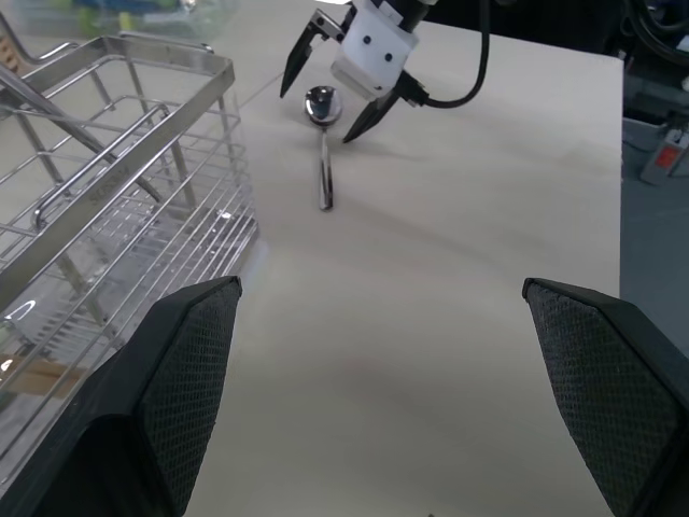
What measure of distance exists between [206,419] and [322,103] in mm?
382

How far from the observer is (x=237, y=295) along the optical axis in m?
0.101

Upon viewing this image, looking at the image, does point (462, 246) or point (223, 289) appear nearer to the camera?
point (223, 289)

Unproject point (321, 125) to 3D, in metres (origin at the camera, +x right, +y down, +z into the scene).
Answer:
(-0.023, -0.131, 0.419)

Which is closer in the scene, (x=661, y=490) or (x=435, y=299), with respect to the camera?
(x=661, y=490)

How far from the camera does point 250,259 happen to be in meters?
0.299

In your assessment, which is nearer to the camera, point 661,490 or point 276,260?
point 661,490

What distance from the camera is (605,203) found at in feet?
1.202

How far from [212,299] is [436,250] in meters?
0.250

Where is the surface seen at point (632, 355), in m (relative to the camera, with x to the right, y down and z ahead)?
(0.044, 0.015, 0.065)

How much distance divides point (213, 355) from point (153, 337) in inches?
0.70

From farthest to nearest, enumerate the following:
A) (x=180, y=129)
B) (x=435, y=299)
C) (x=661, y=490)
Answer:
(x=435, y=299) > (x=180, y=129) > (x=661, y=490)

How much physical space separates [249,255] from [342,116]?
207 mm

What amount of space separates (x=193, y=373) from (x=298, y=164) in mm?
323

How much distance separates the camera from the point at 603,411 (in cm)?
7.2

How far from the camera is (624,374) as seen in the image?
6.6cm

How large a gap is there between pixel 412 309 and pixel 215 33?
49.6cm

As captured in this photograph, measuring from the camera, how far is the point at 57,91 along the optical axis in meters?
0.212

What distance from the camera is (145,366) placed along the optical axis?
0.061 m

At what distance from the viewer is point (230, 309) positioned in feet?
0.314

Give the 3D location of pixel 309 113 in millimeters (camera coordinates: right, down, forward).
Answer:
(-35, -142, 416)

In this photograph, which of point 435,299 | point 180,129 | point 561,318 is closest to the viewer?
point 561,318

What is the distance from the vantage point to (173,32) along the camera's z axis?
539 millimetres
